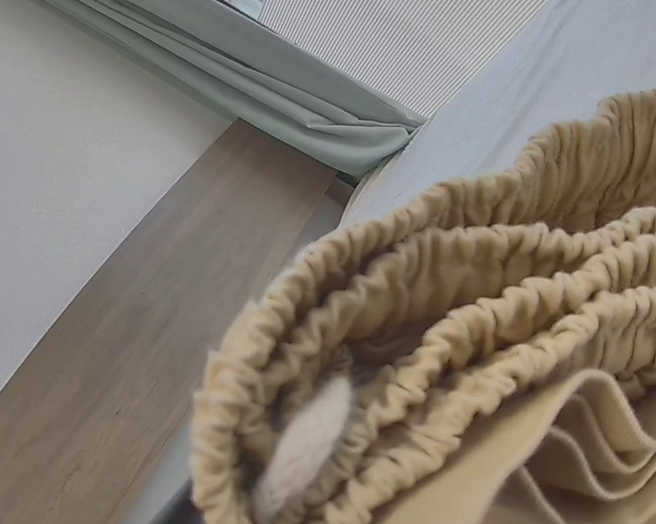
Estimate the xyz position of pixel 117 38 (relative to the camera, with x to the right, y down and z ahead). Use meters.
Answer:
(-0.692, -0.743, 1.090)

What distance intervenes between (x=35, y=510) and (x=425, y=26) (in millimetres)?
1524

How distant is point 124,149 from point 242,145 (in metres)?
0.374

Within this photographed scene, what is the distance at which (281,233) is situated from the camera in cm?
117.0

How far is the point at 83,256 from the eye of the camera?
93.6cm

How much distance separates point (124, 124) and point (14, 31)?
2.102 feet

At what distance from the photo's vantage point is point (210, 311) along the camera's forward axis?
99.2 centimetres

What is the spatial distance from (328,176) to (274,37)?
48.7 centimetres

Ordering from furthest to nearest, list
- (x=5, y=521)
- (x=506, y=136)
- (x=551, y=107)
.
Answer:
(x=5, y=521) > (x=506, y=136) > (x=551, y=107)

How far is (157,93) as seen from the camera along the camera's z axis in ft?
3.949

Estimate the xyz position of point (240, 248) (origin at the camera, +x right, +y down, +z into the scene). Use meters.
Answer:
(-0.246, -0.035, 1.095)

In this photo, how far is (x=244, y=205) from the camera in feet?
3.772

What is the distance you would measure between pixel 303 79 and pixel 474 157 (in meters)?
0.679

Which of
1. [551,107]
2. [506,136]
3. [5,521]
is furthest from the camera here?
[5,521]

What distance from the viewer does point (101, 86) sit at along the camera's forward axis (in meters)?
1.123

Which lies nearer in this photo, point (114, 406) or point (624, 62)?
point (624, 62)

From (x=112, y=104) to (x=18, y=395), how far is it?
919 millimetres

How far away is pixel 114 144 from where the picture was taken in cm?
108.3

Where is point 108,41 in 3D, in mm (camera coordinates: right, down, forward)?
(-781, -791, 1170)

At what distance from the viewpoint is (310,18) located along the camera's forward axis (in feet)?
3.452

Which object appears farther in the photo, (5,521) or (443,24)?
(443,24)

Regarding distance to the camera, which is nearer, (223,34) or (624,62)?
(624,62)

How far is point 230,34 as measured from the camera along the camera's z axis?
102.0 cm
